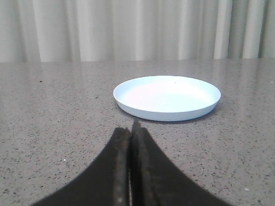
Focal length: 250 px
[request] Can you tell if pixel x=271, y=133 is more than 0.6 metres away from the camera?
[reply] No
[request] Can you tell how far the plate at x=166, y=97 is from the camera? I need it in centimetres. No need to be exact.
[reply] 46 centimetres
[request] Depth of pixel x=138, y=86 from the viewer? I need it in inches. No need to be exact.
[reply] 20 inches
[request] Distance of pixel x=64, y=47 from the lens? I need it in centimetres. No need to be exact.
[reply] 76 centimetres
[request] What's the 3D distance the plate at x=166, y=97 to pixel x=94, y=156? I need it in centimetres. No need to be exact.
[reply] 21 centimetres
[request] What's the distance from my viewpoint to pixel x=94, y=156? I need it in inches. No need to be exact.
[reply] 11 inches
